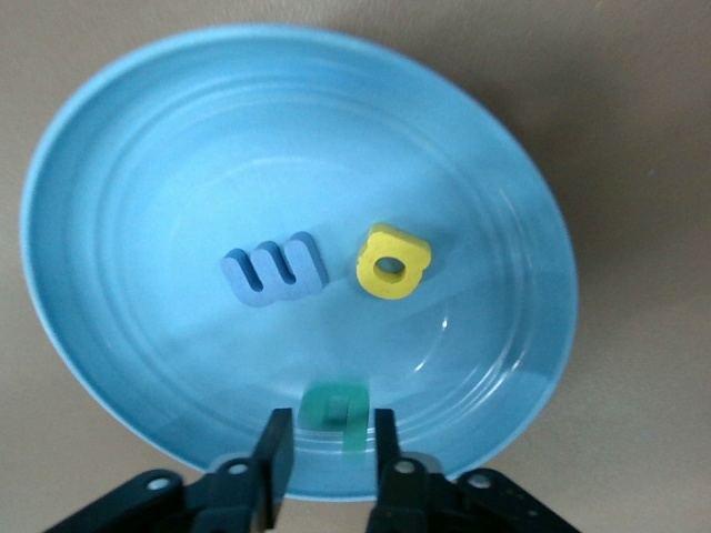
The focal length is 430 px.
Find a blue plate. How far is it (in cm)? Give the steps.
Location: (134, 146)
Edge pixels: (27, 179), (572, 343)
Size in the image = sqrt((572 - 27)**2 + (343 - 179)**2) = 569 px
Physical size ~ 18.6 cm
Distance from the camera = focal length * physical size / size in the image = 430 * 18.6 / 569 = 14.1 cm
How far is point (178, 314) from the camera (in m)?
0.183
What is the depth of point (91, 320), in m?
0.174
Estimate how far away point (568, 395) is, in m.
0.190
